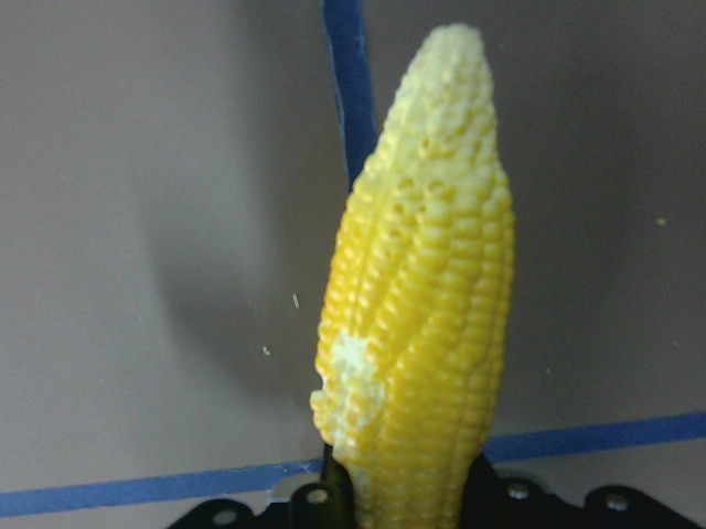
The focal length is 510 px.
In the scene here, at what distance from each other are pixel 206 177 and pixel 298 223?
2.9 cm

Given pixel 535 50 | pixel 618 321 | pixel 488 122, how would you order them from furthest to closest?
pixel 618 321 > pixel 535 50 > pixel 488 122

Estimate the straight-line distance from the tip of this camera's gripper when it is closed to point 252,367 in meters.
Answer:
0.052

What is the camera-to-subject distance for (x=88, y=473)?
0.175 metres

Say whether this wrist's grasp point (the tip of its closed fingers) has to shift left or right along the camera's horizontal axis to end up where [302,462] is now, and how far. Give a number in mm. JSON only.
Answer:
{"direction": "left", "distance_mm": 30}

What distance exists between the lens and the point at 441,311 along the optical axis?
0.351ft

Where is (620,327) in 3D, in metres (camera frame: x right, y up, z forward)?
(0.082, -0.019, 0.158)

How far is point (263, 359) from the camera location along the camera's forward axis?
0.533 ft

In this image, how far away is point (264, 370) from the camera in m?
0.163

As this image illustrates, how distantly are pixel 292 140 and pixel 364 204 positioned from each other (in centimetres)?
4.3

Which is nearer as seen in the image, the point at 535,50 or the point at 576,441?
the point at 535,50

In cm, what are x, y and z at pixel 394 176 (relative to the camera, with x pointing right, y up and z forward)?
(0.8, 1.9, 10.7)

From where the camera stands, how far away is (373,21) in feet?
0.444

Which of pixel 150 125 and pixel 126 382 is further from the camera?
pixel 126 382

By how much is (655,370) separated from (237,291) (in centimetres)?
13.3

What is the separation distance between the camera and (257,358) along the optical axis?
0.162 meters

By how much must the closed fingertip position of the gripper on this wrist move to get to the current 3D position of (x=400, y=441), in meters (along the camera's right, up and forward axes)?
(-0.003, 0.019, -0.048)

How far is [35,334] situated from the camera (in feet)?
0.528

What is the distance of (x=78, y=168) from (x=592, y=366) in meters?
0.166

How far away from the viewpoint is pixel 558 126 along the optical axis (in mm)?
142

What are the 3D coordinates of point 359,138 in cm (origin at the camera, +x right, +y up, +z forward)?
(0.1, 3.6, 14.4)

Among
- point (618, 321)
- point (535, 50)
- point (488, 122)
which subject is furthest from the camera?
point (618, 321)

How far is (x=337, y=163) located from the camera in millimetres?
145

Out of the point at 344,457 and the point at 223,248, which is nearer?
the point at 344,457

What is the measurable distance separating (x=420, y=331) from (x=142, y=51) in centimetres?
10.5
